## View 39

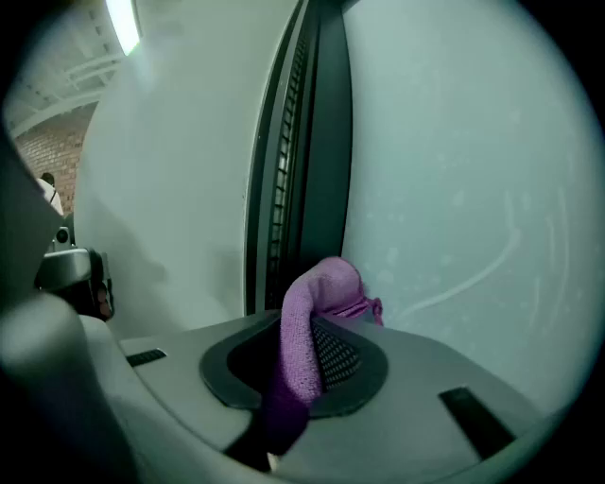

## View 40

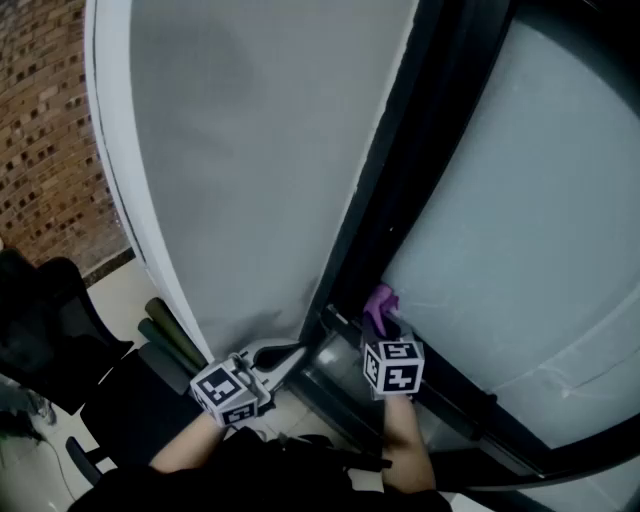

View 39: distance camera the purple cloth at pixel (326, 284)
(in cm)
11.6 cm
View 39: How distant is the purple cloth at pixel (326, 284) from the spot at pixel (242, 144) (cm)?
20.2 cm
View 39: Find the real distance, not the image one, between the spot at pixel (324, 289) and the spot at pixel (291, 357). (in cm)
5.7 cm
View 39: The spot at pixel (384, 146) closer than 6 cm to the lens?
no
